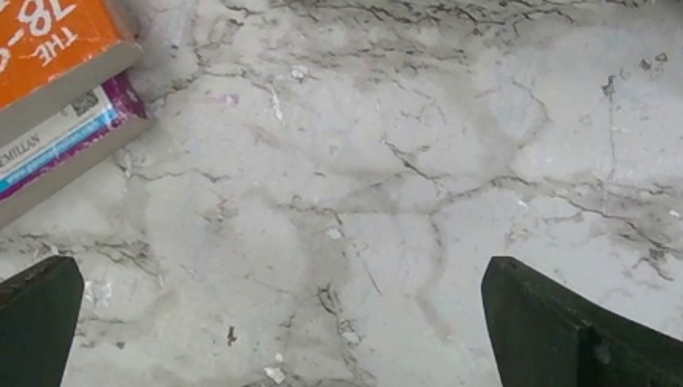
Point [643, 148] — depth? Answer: Roughly 0.285 metres from the viewpoint.
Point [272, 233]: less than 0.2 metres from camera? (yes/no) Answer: no
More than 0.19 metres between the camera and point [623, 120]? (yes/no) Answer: yes
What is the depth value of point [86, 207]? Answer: Point [86, 207] sits about 0.312 metres away.
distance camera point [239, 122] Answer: Estimated at 0.306 metres.
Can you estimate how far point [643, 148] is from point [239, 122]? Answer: It comes to 0.174 metres.
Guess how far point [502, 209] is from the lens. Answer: Close to 0.290 metres.
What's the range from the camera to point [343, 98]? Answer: Around 0.301 metres.
